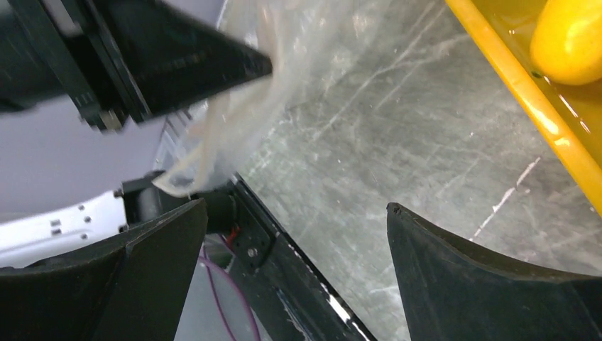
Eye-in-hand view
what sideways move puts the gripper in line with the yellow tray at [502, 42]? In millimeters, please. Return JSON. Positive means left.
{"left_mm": -126}
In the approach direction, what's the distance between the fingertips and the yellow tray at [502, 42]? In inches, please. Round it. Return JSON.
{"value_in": 4}
